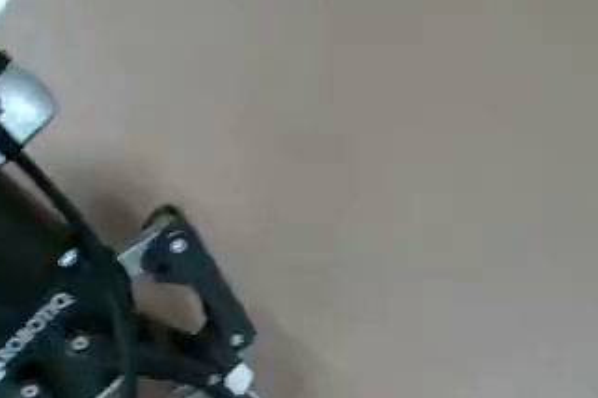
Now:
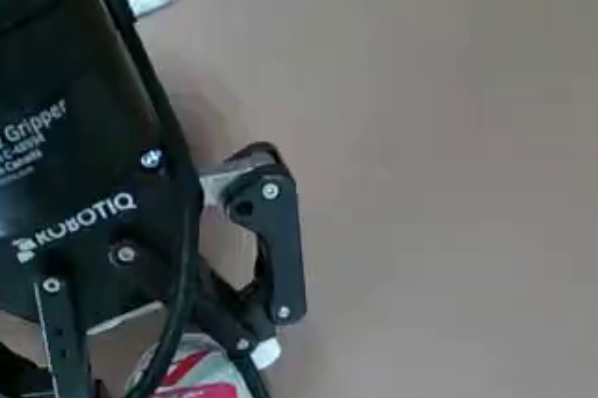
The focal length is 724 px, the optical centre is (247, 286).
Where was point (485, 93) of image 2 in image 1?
[368, 79]
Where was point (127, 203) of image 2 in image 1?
[64, 301]
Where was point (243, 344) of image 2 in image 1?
[214, 380]
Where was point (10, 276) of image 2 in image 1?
out of view
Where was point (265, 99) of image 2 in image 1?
[179, 157]
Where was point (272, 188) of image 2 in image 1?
[180, 242]
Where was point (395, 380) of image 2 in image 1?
[386, 358]
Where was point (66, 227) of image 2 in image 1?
[22, 340]
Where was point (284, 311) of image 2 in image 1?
[237, 338]
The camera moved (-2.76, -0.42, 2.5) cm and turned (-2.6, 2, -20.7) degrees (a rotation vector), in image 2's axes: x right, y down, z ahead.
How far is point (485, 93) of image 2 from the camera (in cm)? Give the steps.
Match in image 1: (368, 79)
Lens distortion: small
Without the rotation = (368, 79) rotated by (2.6, -2, 20.7) degrees = (415, 98)
Shift in x = 415 - 485 = -70 px
Pixels from centre = 415 - 247 = 168 px
Depth = (focal length * move right - pixels from centre * move ahead) / shift = (724 * (-2.76) - 168 * 2.5) / (-70) = (-1998.24 - 420) / (-70) = -2418.24 / (-70) = 34.5 cm
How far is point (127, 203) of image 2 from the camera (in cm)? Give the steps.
Match in image 1: (64, 301)
Lens distortion: small
Without the rotation = (64, 301) rotated by (2.6, -2, 20.7) degrees = (49, 198)
Shift in x = 49 - 127 = -78 px
Pixels from centre = 49 - 247 = -198 px
Depth = (focal length * move right - pixels from centre * move ahead) / shift = (724 * (-2.76) - (-198) * 2.5) / (-78) = (-1998.24 - (-495)) / (-78) = -1503.24 / (-78) = 19.3 cm
